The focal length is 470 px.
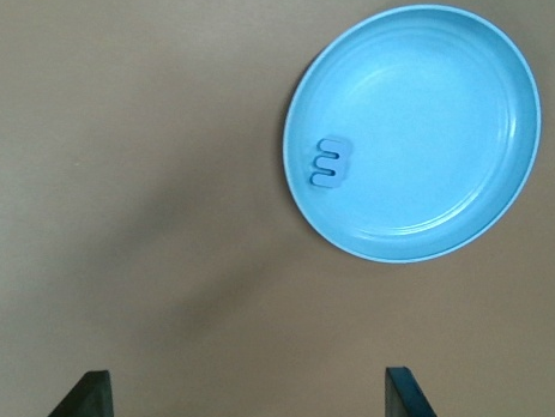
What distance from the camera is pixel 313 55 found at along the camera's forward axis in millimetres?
346

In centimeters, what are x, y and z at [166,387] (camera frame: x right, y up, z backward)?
(-10.6, -17.1, -44.3)

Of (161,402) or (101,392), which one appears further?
(161,402)

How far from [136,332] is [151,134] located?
18.2 centimetres

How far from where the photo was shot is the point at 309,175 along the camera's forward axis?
371 millimetres

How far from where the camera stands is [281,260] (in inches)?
15.87

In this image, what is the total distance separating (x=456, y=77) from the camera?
13.93 inches

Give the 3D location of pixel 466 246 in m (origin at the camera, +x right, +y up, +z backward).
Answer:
(0.168, -0.034, -0.409)

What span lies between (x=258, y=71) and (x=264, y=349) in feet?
0.821

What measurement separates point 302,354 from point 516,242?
0.719 feet

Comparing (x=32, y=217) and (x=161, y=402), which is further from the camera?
(x=161, y=402)

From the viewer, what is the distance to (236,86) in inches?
13.80

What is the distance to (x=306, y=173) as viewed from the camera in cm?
36.9

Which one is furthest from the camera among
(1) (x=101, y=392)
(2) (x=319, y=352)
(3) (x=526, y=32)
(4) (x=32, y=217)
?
(2) (x=319, y=352)

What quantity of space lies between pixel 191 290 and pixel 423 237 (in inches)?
8.08

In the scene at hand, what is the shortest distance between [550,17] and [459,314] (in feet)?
0.861

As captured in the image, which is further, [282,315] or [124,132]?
[282,315]

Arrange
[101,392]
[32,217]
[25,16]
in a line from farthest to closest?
1. [32,217]
2. [25,16]
3. [101,392]

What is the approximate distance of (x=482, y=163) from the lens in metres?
0.376

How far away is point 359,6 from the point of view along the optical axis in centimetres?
33.6

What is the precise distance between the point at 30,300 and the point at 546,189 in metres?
0.455

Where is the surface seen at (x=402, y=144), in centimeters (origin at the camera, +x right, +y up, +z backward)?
(10.0, 5.1, -37.1)

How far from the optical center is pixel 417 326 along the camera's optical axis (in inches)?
17.16
